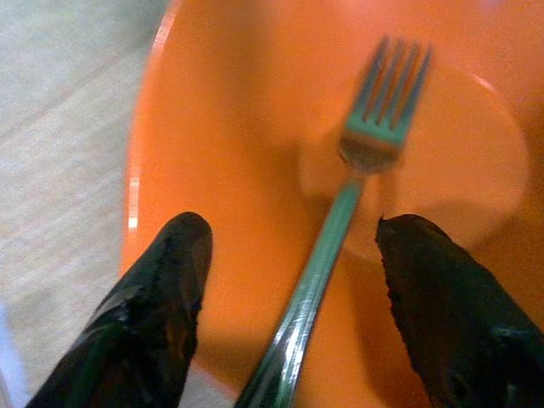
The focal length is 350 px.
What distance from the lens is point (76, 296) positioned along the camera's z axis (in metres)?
0.154

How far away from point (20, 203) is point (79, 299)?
6.2cm

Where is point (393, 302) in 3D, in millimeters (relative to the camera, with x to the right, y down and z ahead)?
(31, 26, 89)

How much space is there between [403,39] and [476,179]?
64mm

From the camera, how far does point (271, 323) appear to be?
0.335 ft

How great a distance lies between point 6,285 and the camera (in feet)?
0.532

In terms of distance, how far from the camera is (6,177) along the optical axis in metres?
0.178

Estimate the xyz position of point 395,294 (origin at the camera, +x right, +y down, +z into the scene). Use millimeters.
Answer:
(32, 24, 88)

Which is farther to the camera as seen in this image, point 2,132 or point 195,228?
point 2,132

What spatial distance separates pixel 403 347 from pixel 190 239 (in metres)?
0.065

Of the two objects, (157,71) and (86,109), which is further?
(86,109)

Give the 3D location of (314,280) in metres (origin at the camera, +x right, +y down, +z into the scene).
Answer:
(0.013, 0.026, 0.110)

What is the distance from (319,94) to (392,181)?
0.048 metres

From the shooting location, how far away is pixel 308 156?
14.6 cm

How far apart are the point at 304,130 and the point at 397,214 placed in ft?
0.169

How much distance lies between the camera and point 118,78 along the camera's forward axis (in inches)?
7.20

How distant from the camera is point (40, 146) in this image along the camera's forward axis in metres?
0.180

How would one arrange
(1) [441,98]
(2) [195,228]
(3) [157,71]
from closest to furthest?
(2) [195,228], (3) [157,71], (1) [441,98]

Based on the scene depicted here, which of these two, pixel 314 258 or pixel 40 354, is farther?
pixel 40 354

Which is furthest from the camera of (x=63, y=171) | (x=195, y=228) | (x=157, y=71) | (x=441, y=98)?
(x=63, y=171)

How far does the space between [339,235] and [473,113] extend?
0.255 feet

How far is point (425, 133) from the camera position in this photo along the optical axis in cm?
13.9

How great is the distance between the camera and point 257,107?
0.453 feet
